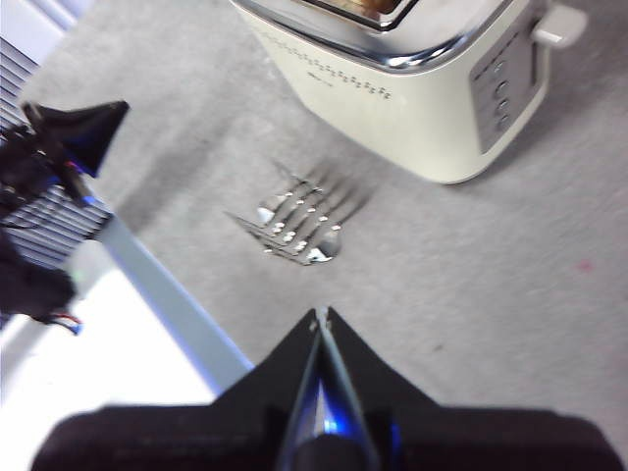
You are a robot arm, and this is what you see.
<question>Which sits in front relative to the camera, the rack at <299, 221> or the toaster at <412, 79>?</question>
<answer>the toaster</answer>
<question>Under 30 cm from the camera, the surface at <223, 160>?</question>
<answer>no</answer>
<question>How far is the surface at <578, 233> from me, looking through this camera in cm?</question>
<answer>about 36.8 cm</answer>
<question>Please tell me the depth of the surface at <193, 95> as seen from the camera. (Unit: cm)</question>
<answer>about 62.8 cm</answer>
